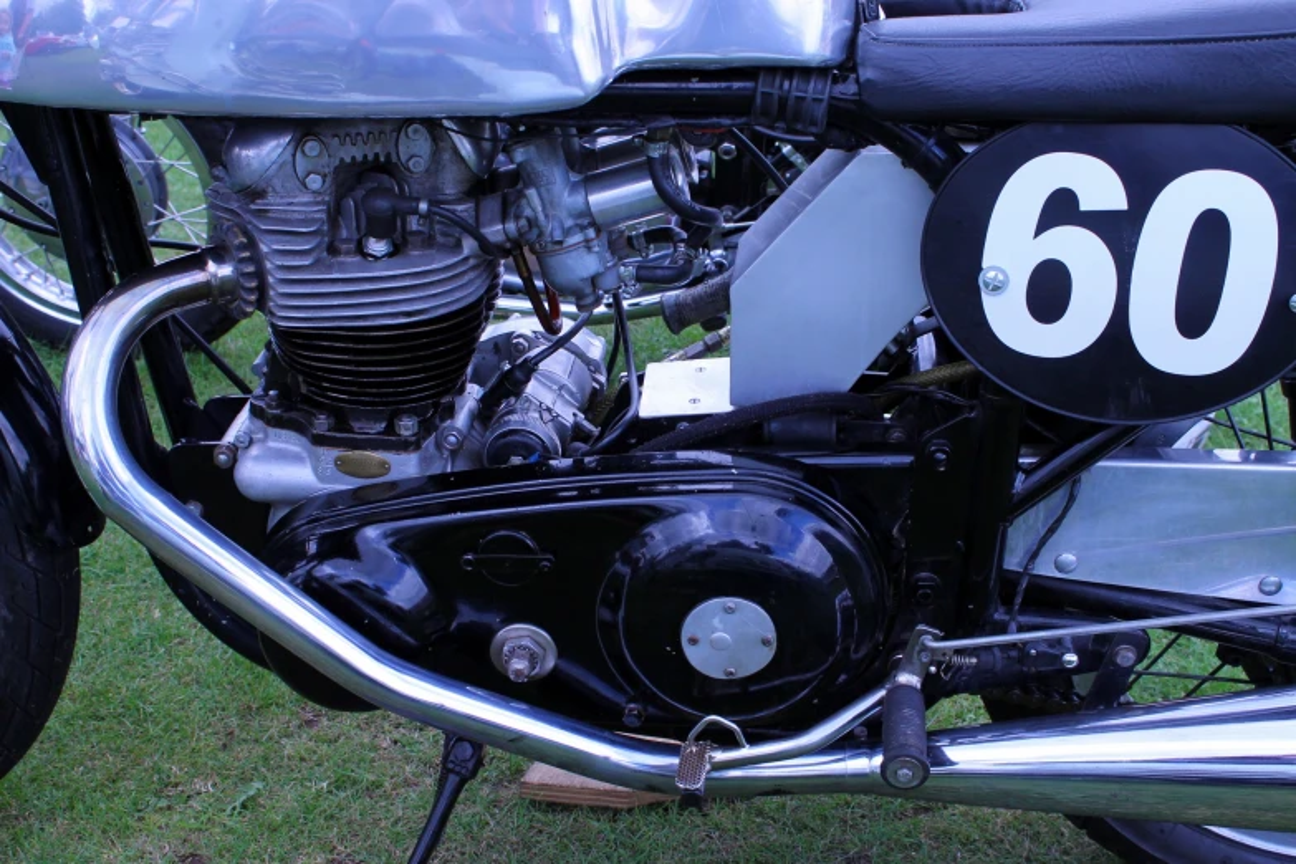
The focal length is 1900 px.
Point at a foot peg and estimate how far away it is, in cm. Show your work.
Position in the image: (907, 717)
Edges: (901, 788), (917, 628)
Size in the image = sqrt((917 - 901)**2 + (788 - 628)**2) = 161 px
Real size ~ 11.7 cm
Depth = focal length * real size / size in the image = 1900 * 11.7 / 161 = 138.1 cm
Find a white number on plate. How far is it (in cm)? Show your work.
Position in the image: (1147, 262)
Edges: (985, 252), (1273, 275)
Size in the image = sqrt((1273 - 985)**2 + (275 - 252)**2) = 289 px
Real size ~ 20.3 cm
Depth = focal length * real size / size in the image = 1900 * 20.3 / 289 = 133.5 cm
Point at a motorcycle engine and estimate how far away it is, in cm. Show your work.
Position in the image: (432, 409)
Edges: (229, 131), (780, 727)
Size in the image = sqrt((780 - 229)**2 + (727 - 131)**2) = 812 px
Real size ~ 61.8 cm
Depth = focal length * real size / size in the image = 1900 * 61.8 / 812 = 144.6 cm
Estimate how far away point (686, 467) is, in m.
1.438
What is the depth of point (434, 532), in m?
1.447
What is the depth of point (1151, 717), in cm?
140.9
